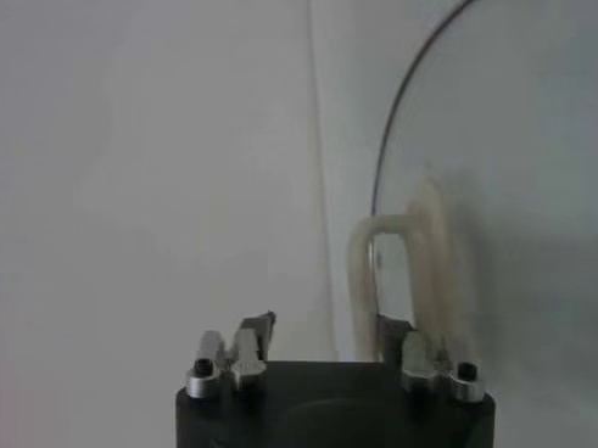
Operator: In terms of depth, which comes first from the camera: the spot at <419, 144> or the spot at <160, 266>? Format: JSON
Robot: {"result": "spot at <419, 144>"}
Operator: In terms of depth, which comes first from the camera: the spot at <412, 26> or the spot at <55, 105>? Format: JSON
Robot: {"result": "spot at <412, 26>"}
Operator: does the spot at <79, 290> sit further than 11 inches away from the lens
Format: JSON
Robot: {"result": true}
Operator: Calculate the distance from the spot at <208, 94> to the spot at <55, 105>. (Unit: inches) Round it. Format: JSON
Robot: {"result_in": 7}
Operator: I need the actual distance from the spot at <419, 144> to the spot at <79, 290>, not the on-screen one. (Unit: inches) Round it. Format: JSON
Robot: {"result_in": 16}
